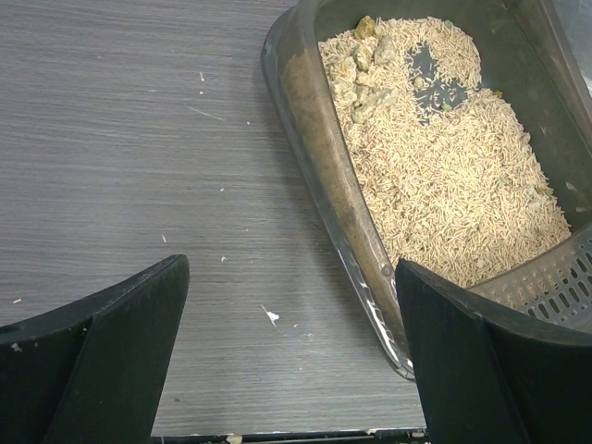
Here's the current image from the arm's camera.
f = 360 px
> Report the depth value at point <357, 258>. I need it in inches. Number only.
10.6
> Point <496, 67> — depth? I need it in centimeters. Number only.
37.3
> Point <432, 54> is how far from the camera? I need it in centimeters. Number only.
38.6
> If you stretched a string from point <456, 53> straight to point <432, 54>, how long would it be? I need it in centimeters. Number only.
2.6
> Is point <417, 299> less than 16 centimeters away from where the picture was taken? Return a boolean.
True
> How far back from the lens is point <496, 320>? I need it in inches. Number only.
3.3
